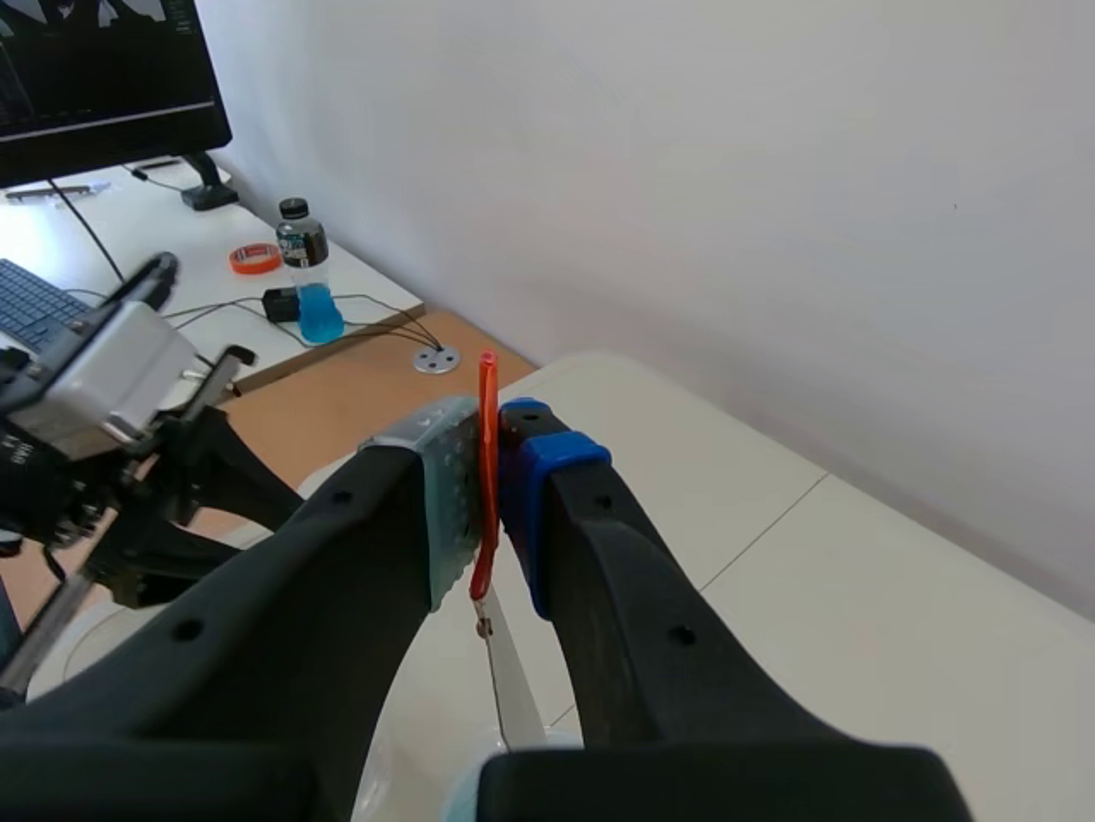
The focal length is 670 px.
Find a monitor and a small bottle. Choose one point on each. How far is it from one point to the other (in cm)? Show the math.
Monitor: at (108, 84), depth: about 113.5 cm
Small bottle: at (301, 238), depth: about 96.6 cm
Offset across the image: about 50.8 cm
Depth offset = 113.5 - 96.6 = 16.9 cm
Straight-line distance = sqrt(offset across the image^2 + depth offset^2) = sqrt(50.8^2 + 16.9^2) = 53.5 cm
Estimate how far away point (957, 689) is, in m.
0.435
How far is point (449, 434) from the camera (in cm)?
10.9
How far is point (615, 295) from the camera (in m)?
0.870
